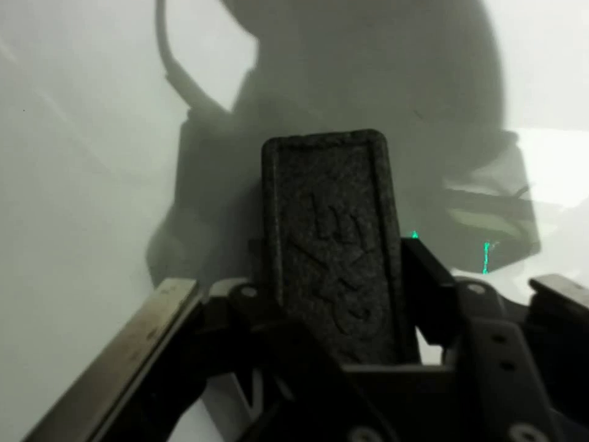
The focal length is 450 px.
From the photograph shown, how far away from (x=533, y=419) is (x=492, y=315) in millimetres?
43

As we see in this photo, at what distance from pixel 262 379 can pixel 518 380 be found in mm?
51

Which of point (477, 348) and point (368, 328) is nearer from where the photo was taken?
point (477, 348)

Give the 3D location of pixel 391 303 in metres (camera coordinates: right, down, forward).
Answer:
(0.033, 0.028, 0.156)

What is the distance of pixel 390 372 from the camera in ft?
0.320

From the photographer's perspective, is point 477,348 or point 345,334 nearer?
point 477,348

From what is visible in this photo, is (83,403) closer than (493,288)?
Yes

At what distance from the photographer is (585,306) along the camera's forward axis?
121mm

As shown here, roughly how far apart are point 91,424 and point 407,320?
107 mm

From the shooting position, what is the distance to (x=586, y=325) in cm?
11.4

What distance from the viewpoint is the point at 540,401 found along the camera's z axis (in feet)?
0.267

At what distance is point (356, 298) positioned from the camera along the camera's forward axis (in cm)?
15.7

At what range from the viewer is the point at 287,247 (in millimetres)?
159

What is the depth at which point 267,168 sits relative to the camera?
16.9cm

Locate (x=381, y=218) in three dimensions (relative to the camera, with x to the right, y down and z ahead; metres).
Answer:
(0.031, -0.001, 0.166)

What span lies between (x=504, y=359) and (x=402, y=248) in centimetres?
7.5

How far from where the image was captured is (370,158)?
0.174 metres

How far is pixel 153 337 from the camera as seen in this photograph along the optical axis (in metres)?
0.100

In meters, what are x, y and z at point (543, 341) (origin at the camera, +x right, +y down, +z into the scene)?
(0.063, 0.030, 0.120)
